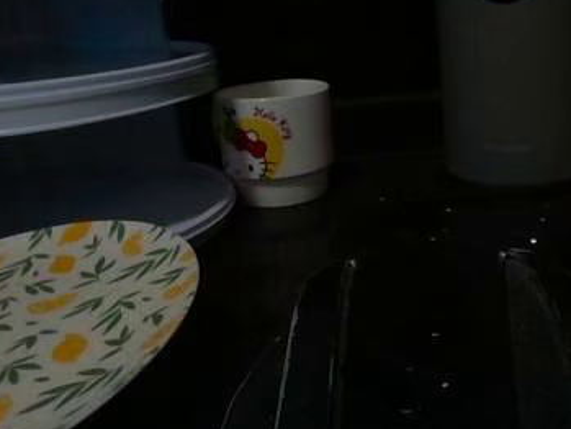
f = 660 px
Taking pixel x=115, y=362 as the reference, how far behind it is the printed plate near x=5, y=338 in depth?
about 4.3 cm
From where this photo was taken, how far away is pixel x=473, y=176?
about 48.1 cm
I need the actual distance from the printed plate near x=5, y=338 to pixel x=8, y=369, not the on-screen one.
about 2.5 cm
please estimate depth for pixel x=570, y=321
about 7.9 cm
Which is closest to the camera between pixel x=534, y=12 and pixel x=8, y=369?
pixel x=8, y=369
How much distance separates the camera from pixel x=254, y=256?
about 41.0 cm
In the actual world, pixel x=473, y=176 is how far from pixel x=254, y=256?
about 18.2 cm
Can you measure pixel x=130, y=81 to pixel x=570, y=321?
about 32.5 cm
